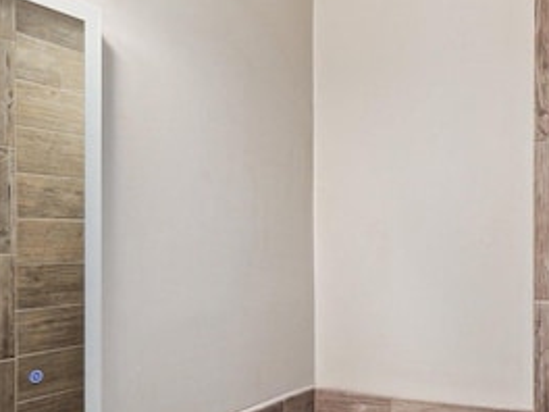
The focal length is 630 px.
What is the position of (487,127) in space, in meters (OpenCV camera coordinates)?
(0.58, -0.22, 1.68)

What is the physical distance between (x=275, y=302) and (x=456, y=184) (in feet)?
2.02

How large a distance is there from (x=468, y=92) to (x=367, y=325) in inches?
29.1

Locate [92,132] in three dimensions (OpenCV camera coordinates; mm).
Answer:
(-336, -136, 1380)

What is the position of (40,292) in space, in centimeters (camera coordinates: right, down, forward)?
(-41, 17, 129)

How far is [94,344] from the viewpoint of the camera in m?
1.36

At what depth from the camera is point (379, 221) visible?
1866 millimetres

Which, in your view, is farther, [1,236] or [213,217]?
[213,217]

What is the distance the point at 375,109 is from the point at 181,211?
674 mm

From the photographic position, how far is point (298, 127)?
196cm

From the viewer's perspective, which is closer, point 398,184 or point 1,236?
point 1,236

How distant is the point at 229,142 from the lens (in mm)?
1723

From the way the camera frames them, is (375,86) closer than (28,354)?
No

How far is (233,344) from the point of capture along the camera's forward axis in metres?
1.68

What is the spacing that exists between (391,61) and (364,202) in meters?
0.42

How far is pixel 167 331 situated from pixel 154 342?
0.04 meters

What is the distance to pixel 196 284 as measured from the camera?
5.26 ft

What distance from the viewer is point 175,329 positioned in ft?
5.04

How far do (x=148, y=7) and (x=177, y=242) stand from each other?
0.52 m

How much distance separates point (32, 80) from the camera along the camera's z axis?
1.31 metres

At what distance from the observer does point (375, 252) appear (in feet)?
6.13
